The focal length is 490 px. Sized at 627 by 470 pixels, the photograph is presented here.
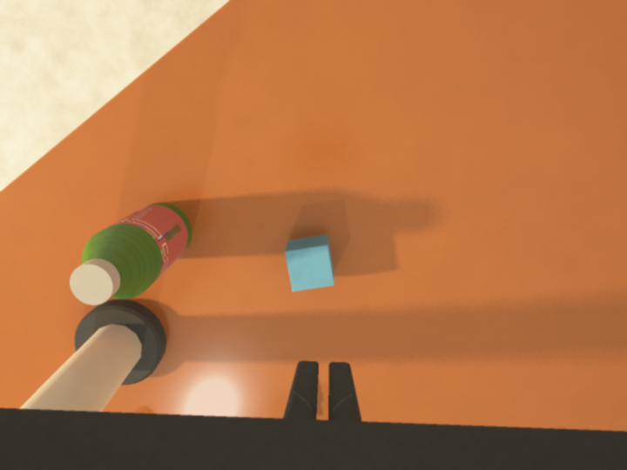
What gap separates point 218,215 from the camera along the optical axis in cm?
48.3

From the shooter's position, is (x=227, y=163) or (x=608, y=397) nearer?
(x=227, y=163)

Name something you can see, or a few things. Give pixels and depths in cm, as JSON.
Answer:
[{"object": "bottle", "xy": [131, 254], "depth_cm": 36.6}, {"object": "block", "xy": [309, 263], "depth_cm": 45.1}]

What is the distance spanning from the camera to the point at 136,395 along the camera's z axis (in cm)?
53.6

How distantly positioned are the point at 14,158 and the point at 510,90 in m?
1.11

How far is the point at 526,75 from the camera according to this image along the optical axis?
0.44 meters

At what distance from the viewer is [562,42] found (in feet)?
1.43

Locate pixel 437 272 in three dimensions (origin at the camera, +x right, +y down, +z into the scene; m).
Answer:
(0.125, 0.038, 0.492)

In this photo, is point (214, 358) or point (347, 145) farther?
point (214, 358)

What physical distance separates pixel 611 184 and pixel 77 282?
0.47 meters

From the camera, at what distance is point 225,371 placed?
52.6 cm

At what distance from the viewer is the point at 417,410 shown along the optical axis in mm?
532

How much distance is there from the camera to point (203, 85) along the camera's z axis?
0.45 metres

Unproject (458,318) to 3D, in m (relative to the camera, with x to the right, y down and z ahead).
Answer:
(0.149, 0.087, 0.504)

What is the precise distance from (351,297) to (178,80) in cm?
26.8

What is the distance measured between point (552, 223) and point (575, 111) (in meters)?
0.11

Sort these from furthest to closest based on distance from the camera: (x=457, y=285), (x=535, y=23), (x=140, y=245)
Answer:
(x=457, y=285), (x=535, y=23), (x=140, y=245)

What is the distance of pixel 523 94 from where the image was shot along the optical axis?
1.469 ft
